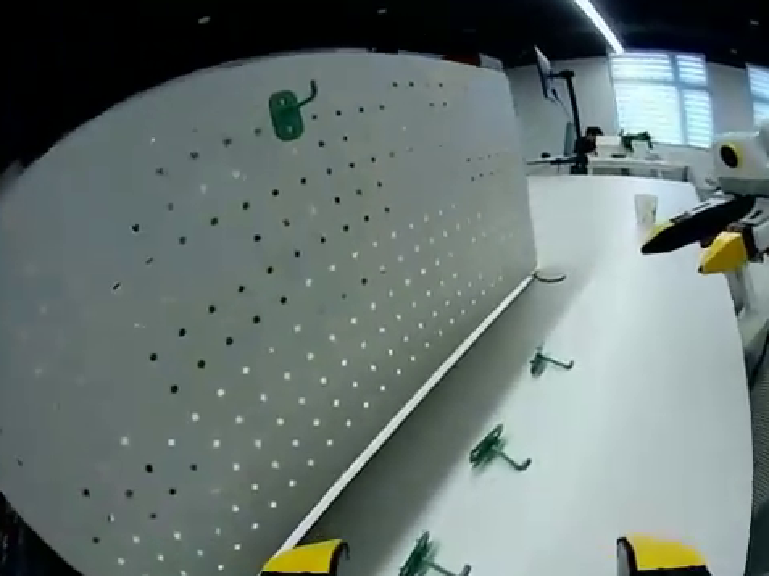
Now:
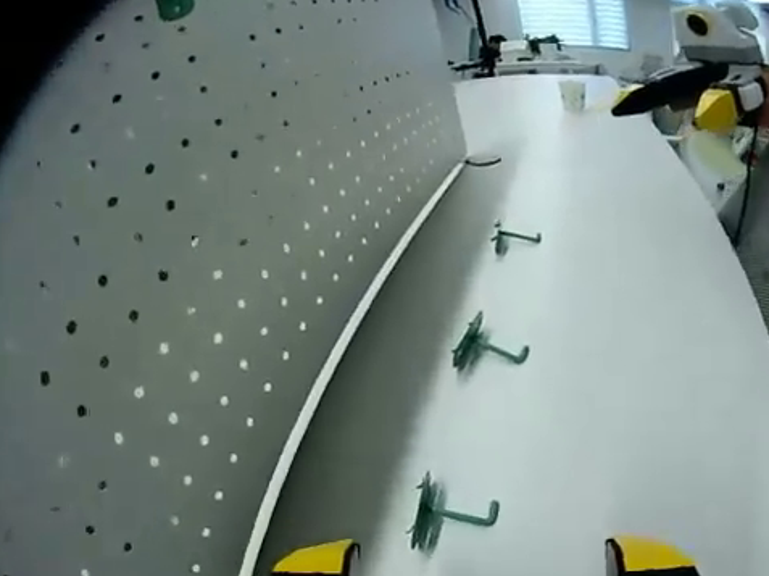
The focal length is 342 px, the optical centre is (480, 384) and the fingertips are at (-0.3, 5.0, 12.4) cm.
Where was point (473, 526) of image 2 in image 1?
out of view
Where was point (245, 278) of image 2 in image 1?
[317, 338]
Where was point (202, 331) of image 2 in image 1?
[276, 366]
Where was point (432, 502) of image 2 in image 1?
[425, 554]
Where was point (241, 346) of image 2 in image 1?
[303, 387]
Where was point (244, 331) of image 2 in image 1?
[308, 378]
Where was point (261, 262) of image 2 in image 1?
[331, 329]
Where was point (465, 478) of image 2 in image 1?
[456, 546]
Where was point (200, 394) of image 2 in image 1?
[264, 411]
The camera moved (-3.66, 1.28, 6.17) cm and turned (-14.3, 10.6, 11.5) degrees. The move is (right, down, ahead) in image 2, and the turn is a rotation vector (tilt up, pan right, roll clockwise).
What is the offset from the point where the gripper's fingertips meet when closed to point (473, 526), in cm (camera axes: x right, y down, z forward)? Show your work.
Match in image 1: out of view, so can't triangulate
Estimated depth: about 17.6 cm
Right of the camera: about -0.4 cm
Down from the camera: about 7.8 cm
Offset = (right, down, depth) - fingertips = (-0.4, 7.8, 17.6) - (-0.3, 5.0, 12.4) = (-0.1, 2.8, 5.2) cm
Would closing now pinch that exact spot? no
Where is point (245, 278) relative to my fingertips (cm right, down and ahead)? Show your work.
Match in image 1: (317, 338)
Lens distortion: too large to triangulate
Estimated depth: about 16.0 cm
Right of the camera: about -13.9 cm
Down from the camera: about -6.2 cm
Offset = (right, down, depth) - fingertips = (-13.9, -6.2, 16.0) - (-0.3, 5.0, 12.4) = (-13.6, -11.2, 3.6) cm
Would closing now pinch that exact spot? no
